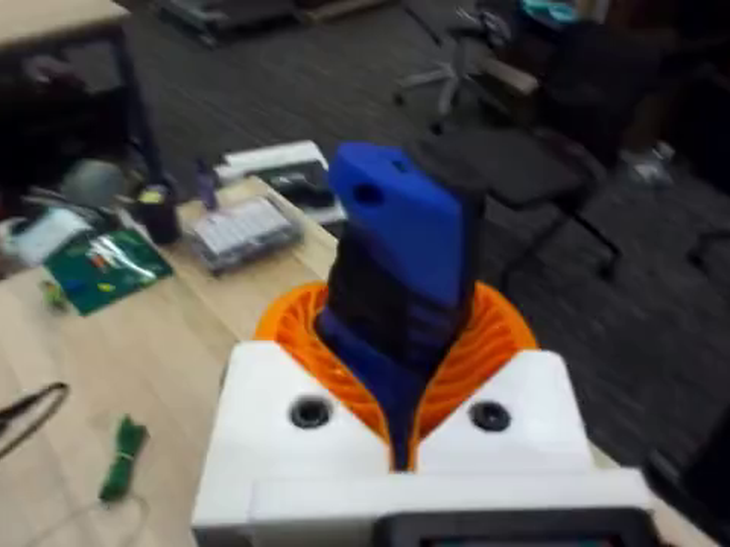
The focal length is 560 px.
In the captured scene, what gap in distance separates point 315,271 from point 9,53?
1720 millimetres

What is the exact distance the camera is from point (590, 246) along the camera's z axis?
8.086ft

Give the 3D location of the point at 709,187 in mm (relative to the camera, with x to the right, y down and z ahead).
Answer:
(1810, -453, 2852)

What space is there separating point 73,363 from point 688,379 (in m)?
1.952

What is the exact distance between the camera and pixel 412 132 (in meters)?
3.174

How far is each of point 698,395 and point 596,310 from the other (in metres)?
0.464

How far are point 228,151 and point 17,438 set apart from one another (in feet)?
8.136

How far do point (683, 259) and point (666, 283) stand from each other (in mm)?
213

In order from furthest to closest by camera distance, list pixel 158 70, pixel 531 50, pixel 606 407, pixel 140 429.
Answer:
pixel 158 70 → pixel 531 50 → pixel 606 407 → pixel 140 429

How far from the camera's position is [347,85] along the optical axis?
3578mm

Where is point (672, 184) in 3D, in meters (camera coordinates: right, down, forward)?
(1.622, -0.470, 2.867)

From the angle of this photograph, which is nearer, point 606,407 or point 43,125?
point 606,407

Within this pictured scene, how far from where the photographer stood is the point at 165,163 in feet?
9.435

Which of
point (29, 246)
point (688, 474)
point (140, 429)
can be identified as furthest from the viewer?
point (688, 474)

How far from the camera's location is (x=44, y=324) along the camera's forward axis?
88.6 cm

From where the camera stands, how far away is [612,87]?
6.657 ft

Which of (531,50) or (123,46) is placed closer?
(123,46)

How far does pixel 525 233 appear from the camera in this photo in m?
2.532

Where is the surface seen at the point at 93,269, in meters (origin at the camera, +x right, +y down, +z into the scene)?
(-0.467, -0.007, 0.975)

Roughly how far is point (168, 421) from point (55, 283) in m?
0.353

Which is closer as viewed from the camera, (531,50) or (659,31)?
(659,31)

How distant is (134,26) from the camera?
13.643ft

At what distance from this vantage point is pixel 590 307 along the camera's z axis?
2.198 m
